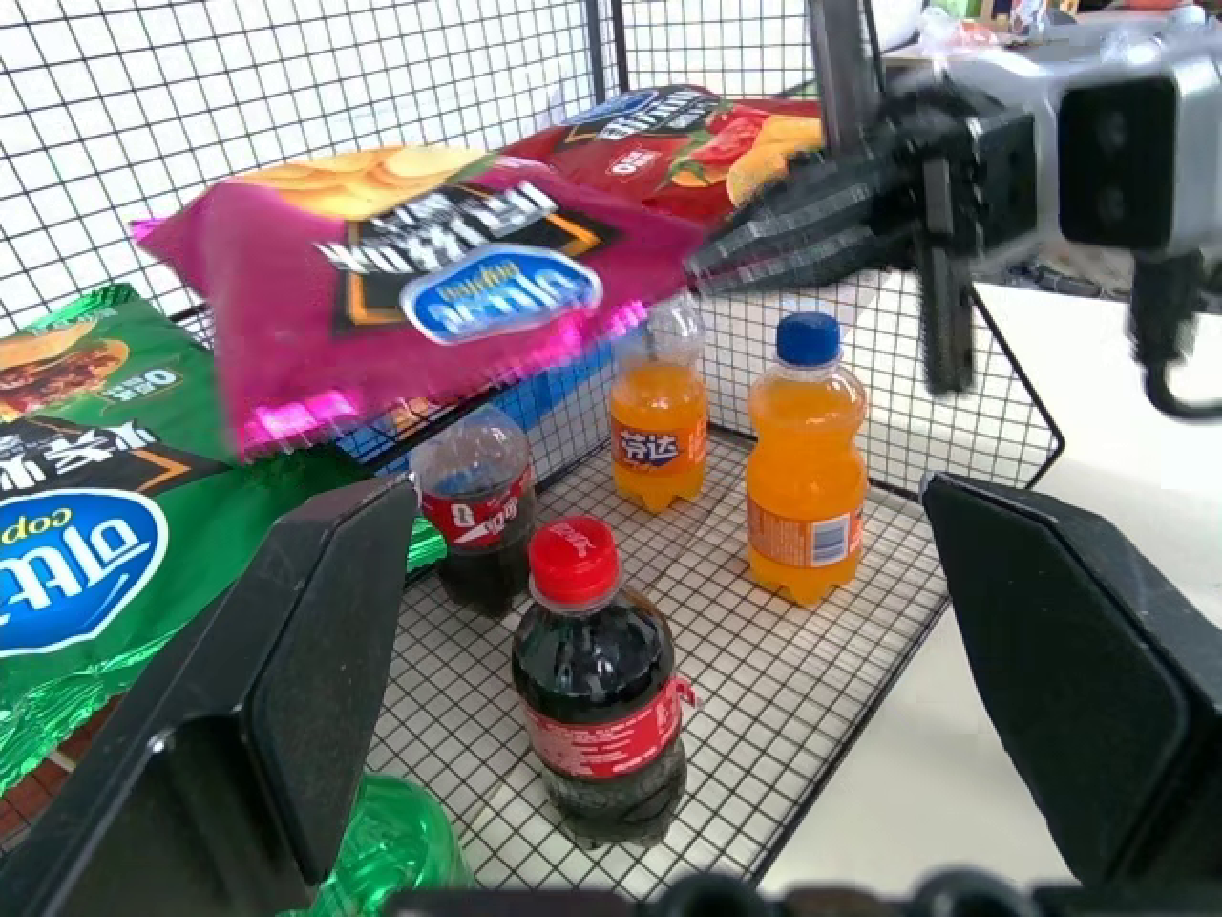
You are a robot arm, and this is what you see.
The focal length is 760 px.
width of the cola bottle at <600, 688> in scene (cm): 5.7
